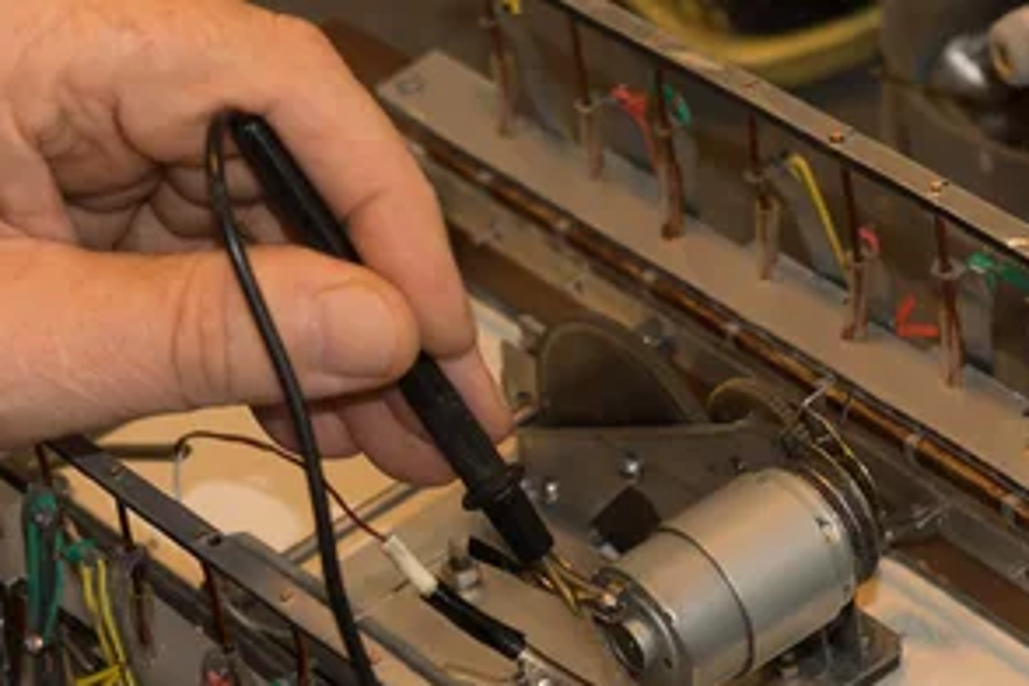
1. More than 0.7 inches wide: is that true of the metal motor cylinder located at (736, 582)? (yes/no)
Yes.
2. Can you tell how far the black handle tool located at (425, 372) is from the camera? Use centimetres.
76.2
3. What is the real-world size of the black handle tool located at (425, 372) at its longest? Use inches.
3.8
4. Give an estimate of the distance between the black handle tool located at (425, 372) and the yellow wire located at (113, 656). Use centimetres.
8.1
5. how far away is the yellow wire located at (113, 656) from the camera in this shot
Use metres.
0.783
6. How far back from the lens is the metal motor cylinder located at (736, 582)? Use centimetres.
74.7
